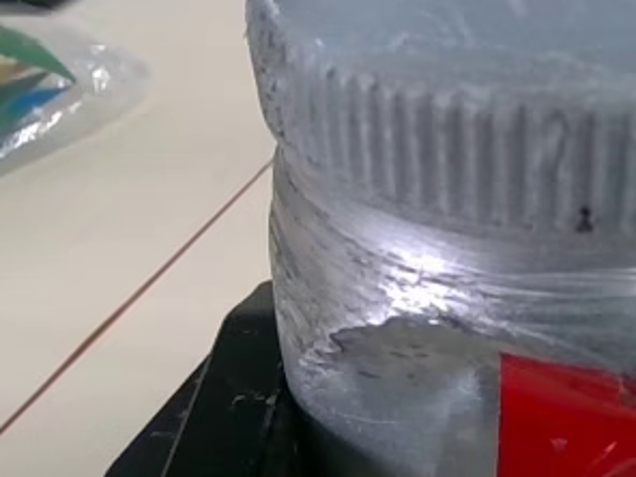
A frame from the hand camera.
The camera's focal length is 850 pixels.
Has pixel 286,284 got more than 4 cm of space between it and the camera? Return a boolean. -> true
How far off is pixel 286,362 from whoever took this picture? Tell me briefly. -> Roughly 7.0 cm from the viewpoint.
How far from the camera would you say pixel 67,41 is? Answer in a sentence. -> Its depth is about 46.7 cm.
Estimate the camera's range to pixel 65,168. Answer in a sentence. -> It's 45.6 cm away.
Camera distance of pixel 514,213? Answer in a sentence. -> It's about 5.1 cm away.
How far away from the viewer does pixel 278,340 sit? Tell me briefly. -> Looks like 7.5 cm.
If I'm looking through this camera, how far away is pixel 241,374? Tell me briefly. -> Somewhere near 7.3 cm.
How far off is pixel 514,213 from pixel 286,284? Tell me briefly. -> Close to 2.2 cm.
